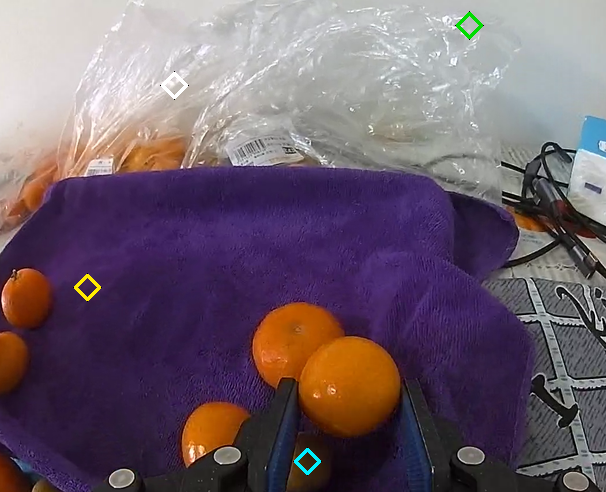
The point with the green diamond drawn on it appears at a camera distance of 7 inches.
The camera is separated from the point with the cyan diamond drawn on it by 4 inches.
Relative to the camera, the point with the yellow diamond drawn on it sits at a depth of 8 inches.
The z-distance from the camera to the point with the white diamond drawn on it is 12 inches.
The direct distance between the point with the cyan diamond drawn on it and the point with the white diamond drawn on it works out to 13 inches.
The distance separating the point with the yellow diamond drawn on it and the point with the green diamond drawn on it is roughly 12 inches.
